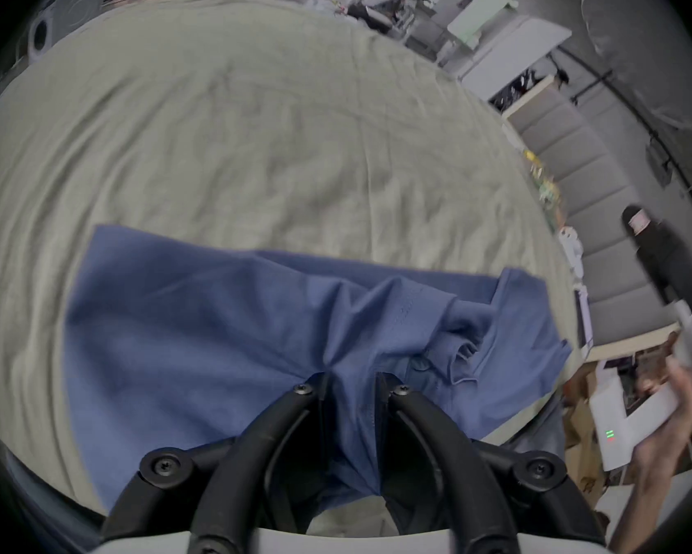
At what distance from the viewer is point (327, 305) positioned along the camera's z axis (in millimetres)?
131

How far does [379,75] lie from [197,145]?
13.92 inches

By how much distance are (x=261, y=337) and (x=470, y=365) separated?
16.3 cm

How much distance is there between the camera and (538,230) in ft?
1.321

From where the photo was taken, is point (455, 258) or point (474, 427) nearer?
point (474, 427)

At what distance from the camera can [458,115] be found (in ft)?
1.358

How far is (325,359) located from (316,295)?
3.6cm

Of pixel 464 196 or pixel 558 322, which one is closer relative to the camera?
pixel 464 196

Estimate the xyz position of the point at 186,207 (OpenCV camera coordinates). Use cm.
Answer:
(-10.0, -4.3, 12.1)

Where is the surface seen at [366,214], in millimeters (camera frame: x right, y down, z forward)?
(16, -50, 182)

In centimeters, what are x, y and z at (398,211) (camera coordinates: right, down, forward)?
(4.7, -5.9, 20.0)

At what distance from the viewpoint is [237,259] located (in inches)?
4.70

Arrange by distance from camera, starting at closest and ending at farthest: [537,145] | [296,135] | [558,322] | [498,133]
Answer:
[296,135] < [558,322] < [498,133] < [537,145]

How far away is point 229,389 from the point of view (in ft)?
0.337

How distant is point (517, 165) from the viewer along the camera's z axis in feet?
1.661

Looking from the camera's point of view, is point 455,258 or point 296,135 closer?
point 296,135

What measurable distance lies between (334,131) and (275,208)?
0.114m

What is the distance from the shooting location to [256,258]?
0.409 ft

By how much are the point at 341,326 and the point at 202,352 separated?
0.077 m

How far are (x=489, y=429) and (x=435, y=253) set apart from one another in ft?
0.570

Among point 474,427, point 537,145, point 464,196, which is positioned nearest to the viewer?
point 474,427

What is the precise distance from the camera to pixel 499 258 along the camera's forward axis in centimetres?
26.3

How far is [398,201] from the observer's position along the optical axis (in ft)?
0.670
